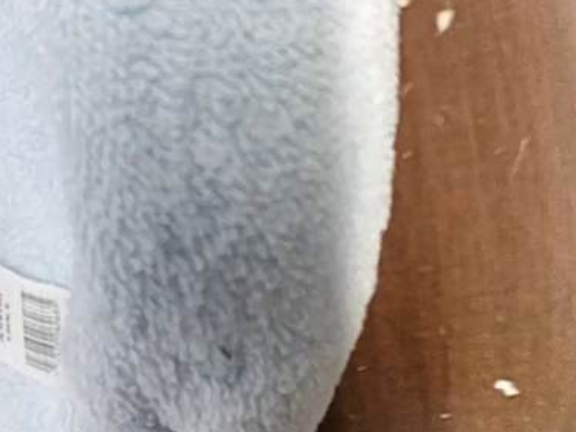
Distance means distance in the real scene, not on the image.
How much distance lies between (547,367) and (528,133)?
48mm

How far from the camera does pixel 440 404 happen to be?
0.108 meters

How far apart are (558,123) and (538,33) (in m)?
0.017

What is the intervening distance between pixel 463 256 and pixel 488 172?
0.017 meters

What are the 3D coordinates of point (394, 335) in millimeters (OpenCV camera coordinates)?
(23, 26, 109)

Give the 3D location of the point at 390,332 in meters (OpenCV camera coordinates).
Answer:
(0.022, 0.025, 0.109)

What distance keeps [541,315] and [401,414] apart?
38 millimetres

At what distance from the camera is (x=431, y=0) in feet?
0.303

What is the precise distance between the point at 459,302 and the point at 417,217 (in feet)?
0.064

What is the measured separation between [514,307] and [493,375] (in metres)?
0.016

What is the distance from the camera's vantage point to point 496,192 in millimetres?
95

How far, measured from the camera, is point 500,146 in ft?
0.306

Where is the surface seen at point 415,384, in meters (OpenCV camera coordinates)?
(0.028, 0.037, 0.109)

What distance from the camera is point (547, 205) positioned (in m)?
0.092

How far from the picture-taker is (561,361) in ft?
0.315

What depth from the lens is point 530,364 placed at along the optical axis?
99 mm

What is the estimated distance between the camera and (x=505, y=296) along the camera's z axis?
0.323ft

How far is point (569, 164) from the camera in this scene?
0.089 metres
